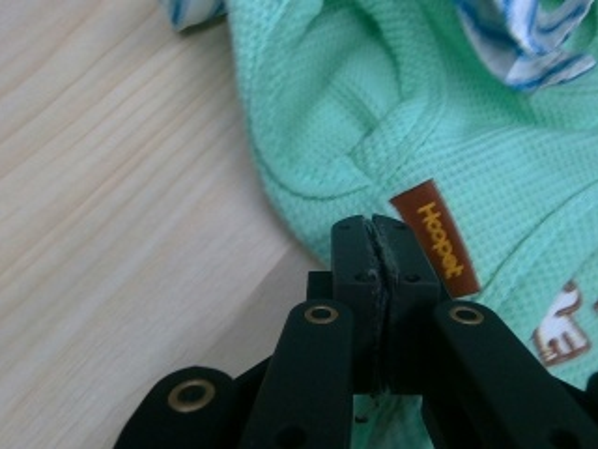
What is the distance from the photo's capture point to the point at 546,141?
0.110 meters

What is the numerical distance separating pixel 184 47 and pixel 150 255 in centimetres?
7.7

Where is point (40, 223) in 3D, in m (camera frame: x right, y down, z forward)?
(-0.075, 0.000, 0.124)

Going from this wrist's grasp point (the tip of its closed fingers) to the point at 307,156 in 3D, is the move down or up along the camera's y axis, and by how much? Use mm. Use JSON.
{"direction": "up", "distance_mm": 26}

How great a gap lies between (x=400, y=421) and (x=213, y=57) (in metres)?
0.129

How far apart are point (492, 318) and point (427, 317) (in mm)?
11

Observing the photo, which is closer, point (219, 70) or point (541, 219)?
point (541, 219)

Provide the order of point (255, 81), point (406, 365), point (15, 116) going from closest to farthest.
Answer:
point (406, 365)
point (255, 81)
point (15, 116)

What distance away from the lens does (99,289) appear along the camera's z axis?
117 millimetres

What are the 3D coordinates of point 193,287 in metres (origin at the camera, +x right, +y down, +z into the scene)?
(-0.029, 0.018, 0.116)

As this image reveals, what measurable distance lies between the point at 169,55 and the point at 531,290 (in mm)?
137

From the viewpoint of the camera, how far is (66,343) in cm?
11.2

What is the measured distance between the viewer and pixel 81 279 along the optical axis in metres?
0.118

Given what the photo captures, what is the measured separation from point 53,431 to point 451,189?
0.115 m

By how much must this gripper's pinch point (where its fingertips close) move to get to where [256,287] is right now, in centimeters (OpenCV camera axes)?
(-3.1, 1.0, 0.3)

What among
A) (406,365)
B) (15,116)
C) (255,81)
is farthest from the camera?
(15,116)

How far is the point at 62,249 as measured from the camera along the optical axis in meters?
0.121

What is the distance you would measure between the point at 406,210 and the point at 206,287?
0.059m

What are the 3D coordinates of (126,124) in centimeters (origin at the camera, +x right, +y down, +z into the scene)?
(-5.6, -3.2, 13.6)

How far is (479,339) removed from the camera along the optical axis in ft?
0.204

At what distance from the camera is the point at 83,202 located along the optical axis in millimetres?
126

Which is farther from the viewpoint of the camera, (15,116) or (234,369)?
(15,116)

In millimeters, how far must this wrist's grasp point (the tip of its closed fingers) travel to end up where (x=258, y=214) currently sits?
34

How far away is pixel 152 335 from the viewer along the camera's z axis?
0.367 feet

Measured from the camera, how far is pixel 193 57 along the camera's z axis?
14.6 centimetres

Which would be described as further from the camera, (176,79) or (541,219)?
(176,79)

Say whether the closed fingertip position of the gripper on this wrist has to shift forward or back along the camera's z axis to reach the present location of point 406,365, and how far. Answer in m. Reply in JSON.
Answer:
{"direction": "back", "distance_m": 0.036}
